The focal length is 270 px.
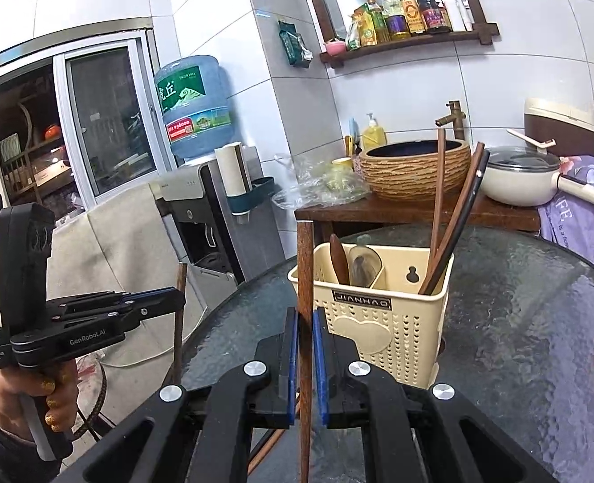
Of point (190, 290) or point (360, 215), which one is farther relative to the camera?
point (190, 290)

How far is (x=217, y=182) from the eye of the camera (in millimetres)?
882

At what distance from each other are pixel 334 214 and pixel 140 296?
2.458 ft

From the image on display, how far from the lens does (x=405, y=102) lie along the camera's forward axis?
3.169ft

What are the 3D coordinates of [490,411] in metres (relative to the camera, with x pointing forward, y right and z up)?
(0.190, 0.201, -0.178)

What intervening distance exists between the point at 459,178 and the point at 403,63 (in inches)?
22.64

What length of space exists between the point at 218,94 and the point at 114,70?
1.849 ft

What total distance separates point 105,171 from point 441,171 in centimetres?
116.9

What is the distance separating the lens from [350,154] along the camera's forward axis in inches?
45.61

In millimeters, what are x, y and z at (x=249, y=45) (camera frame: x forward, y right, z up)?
(801, -177, 712)

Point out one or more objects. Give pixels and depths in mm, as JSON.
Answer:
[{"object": "cream utensil holder", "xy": [382, 309], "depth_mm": 205}]

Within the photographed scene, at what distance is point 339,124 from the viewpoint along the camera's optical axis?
118.6 cm

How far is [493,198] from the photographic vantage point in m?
0.610

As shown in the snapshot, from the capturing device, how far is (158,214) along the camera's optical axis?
1.054m

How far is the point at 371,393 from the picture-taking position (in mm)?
68

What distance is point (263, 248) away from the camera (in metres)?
1.100

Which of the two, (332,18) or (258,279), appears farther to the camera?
(332,18)

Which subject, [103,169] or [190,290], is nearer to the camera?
[103,169]
